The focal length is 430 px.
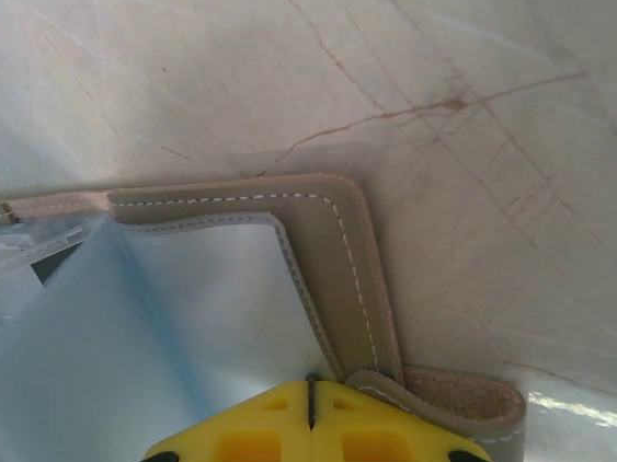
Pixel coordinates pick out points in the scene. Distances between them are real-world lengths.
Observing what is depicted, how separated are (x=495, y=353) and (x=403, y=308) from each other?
0.055 feet

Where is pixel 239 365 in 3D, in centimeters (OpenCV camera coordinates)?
(-1.5, 3.0, 9.6)

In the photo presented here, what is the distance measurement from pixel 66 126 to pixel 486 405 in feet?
0.34

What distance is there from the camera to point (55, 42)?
0.08m

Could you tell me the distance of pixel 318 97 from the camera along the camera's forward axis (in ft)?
0.21

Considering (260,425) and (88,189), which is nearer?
(260,425)

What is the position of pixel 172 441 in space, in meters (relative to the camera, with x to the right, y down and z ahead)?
(-0.021, 0.032, 0.065)

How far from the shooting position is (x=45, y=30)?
0.274ft

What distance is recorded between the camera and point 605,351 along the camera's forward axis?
0.209ft

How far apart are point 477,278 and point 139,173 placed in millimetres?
70

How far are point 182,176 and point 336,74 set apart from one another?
39mm

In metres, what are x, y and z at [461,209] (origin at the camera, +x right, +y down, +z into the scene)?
(0.022, -0.003, 0.063)

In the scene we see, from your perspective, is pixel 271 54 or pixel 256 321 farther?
pixel 256 321

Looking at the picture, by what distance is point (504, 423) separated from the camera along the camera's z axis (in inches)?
2.69

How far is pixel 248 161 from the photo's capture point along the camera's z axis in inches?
3.01

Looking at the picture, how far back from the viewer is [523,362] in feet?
0.23

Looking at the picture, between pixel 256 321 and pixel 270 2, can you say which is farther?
pixel 256 321

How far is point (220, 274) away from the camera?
0.09 metres

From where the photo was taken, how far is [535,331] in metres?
0.07

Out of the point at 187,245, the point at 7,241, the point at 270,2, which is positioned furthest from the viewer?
the point at 7,241

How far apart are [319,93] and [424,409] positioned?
0.06 meters

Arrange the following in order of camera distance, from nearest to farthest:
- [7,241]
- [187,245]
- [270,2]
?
1. [270,2]
2. [187,245]
3. [7,241]

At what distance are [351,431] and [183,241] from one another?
4.7 cm
